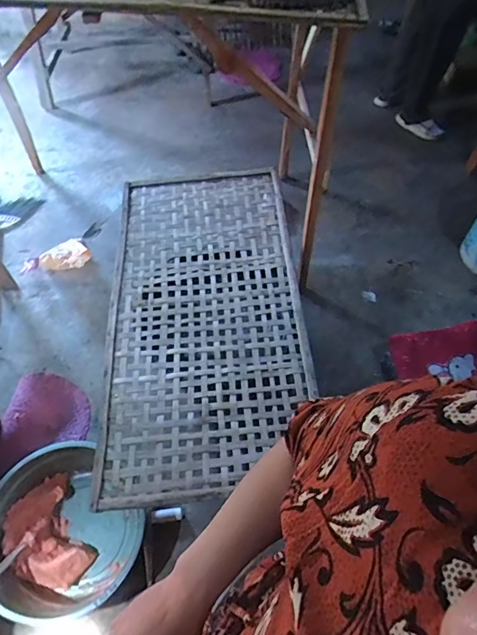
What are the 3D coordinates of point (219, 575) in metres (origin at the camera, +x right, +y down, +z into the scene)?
(-0.018, 0.240, 0.393)

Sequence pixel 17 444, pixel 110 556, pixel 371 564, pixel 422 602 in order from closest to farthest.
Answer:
pixel 422 602 < pixel 371 564 < pixel 110 556 < pixel 17 444

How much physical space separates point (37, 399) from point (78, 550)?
488 millimetres

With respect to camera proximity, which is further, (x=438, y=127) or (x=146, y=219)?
(x=438, y=127)

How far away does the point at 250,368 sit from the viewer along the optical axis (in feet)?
4.127

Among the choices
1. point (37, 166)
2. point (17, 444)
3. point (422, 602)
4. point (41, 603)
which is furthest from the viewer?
point (37, 166)

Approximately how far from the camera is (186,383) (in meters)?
1.232

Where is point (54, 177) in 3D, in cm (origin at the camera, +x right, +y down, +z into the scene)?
(-89.4, -68.1, 205.9)

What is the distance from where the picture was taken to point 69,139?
2128 mm

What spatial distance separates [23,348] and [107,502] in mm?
766

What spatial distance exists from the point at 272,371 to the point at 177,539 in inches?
21.57

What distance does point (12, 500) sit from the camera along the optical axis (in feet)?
3.834

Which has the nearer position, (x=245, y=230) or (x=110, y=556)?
(x=110, y=556)

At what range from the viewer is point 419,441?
218mm

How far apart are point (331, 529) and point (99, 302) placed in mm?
1501

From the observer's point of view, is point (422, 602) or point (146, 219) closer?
point (422, 602)

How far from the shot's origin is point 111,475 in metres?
1.089

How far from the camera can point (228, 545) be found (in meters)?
0.402

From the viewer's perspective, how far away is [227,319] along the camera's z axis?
1338mm

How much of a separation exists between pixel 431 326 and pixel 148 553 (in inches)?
50.96

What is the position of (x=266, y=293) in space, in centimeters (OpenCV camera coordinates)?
(9.2, -7.7, 138.4)

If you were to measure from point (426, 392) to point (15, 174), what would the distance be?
221.2cm

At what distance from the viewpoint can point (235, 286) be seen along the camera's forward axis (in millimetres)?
1412
